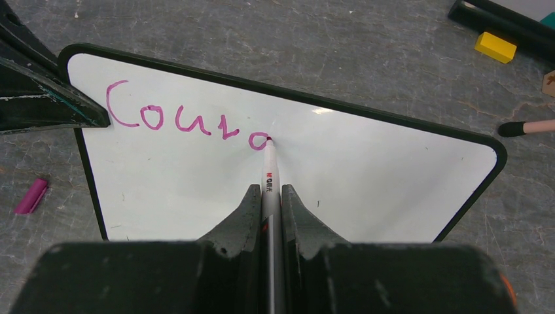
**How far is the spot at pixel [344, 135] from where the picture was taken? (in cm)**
19.3

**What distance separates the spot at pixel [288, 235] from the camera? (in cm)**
8.7

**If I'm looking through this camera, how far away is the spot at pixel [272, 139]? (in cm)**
19.6

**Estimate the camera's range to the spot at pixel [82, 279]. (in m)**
0.031

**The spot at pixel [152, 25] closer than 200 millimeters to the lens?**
nope

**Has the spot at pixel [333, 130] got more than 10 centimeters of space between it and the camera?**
yep

